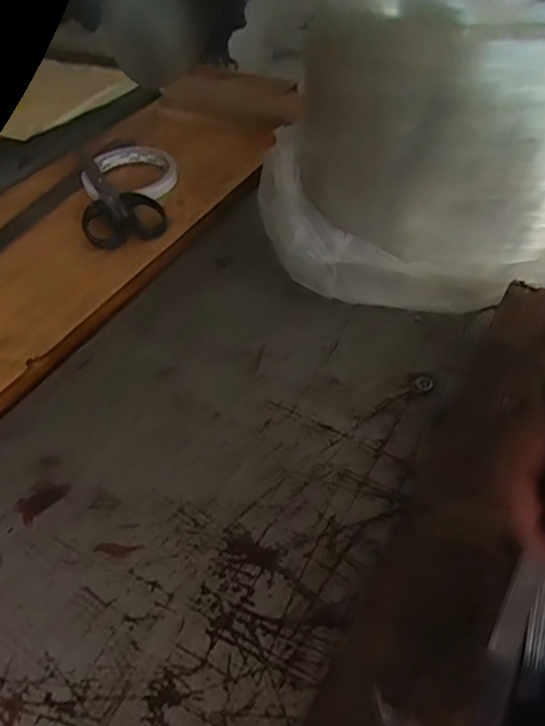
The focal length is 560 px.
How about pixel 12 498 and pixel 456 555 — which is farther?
pixel 12 498

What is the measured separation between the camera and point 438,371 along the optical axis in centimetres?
39.8

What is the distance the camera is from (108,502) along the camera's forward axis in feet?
1.120

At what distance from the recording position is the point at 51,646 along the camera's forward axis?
28.6 cm

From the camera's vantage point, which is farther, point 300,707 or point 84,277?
point 84,277

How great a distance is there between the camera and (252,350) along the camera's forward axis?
427 millimetres

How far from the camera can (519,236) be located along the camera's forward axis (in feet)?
1.408

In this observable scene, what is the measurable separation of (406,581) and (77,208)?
0.436 meters

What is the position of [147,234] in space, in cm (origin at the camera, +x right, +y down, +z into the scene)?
(-11.2, -11.5, 50.1)

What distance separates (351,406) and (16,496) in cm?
22.3

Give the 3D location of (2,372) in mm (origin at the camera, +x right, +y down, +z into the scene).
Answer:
(-193, 7, 400)

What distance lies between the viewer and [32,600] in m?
0.302

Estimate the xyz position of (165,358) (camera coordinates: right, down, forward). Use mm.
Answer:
(-80, -4, 417)

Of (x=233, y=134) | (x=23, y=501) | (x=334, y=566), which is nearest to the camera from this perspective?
(x=334, y=566)

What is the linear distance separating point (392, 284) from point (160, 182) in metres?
0.271

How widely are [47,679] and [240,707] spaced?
0.316ft

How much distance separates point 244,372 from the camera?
41.1 cm

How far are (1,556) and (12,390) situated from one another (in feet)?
0.381

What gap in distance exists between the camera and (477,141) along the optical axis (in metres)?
0.372

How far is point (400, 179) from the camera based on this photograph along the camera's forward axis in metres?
0.417

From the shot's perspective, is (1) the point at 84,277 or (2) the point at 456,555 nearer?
(2) the point at 456,555

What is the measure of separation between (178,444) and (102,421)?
0.184ft

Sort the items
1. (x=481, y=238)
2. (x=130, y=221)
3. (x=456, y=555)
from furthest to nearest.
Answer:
(x=130, y=221) > (x=481, y=238) > (x=456, y=555)
